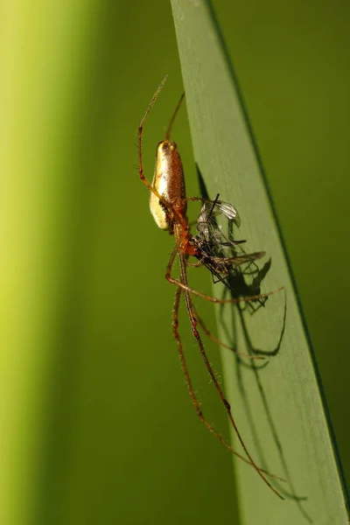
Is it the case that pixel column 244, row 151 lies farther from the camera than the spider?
no
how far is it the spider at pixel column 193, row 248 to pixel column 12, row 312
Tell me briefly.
roughly 21 mm
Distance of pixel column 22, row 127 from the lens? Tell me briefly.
Maybe 73 mm.
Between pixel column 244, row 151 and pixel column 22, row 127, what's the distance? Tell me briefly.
Looks like 23 mm.
